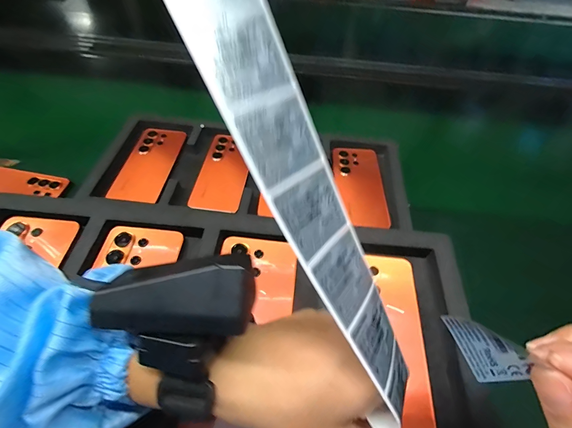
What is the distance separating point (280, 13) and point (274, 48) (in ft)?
4.06

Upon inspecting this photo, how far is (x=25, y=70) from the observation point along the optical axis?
93.5cm

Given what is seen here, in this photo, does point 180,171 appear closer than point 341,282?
No

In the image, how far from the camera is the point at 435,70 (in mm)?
825

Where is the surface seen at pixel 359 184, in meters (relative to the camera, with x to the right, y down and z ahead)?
(0.121, -0.049, 0.501)

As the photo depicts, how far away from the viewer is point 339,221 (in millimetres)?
157

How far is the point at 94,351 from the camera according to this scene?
0.14m

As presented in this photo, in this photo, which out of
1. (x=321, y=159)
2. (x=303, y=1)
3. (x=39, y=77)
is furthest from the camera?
(x=303, y=1)

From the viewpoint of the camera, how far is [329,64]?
814 mm

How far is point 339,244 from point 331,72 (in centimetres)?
79.8

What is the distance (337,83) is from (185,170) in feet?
4.81

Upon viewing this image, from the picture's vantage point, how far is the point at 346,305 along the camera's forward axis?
0.14 meters

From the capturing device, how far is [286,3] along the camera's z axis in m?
1.14

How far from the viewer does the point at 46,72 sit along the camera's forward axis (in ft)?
3.19

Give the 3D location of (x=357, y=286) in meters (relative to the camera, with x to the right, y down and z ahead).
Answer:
(0.037, 0.038, 0.156)

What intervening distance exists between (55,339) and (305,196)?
0.414 feet

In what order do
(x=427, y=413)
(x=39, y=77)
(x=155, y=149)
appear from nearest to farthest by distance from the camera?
(x=427, y=413)
(x=155, y=149)
(x=39, y=77)

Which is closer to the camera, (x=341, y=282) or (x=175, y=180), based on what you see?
(x=341, y=282)

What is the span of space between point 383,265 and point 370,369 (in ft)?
0.56

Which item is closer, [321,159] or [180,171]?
[321,159]

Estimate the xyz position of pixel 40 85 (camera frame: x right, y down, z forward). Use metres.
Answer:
(-0.792, -0.414, 0.977)

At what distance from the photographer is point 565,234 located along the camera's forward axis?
79.1 cm

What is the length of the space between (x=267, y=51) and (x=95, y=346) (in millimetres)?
157
